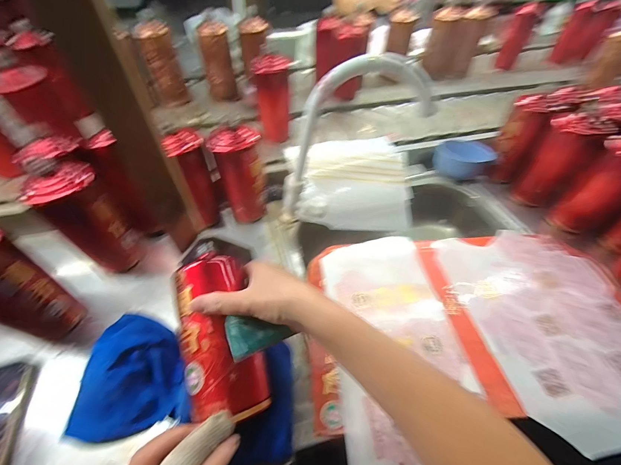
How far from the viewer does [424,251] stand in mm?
479

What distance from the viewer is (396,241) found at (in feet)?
1.626

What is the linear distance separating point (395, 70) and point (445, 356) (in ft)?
1.244

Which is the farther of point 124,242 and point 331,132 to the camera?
point 331,132

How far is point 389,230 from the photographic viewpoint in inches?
23.57

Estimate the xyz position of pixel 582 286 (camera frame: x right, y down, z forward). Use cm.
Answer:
(43.5, 8.6, 43.2)

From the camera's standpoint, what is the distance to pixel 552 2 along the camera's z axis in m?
1.071

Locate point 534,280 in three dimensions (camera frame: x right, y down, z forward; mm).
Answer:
(365, 79, 441)

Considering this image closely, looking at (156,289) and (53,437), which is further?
(156,289)

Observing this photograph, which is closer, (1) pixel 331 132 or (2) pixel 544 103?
(2) pixel 544 103

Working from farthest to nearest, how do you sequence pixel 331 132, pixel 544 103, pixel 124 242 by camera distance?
pixel 331 132, pixel 544 103, pixel 124 242

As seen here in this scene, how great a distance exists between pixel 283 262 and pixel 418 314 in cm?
23.2

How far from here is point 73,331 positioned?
1.255 ft

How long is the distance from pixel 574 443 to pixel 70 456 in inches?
22.09

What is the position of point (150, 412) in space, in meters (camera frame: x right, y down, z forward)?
(-0.184, 0.207, 0.311)

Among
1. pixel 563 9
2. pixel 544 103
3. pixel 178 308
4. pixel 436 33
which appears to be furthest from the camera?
pixel 563 9

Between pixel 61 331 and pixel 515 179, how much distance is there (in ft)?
2.759

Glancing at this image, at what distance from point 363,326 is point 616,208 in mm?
529

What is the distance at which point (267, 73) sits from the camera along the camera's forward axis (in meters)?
0.539

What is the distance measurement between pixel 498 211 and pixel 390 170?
230 mm

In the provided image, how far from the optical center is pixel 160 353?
12.99 inches

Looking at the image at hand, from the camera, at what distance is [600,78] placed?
712mm

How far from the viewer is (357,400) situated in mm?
325
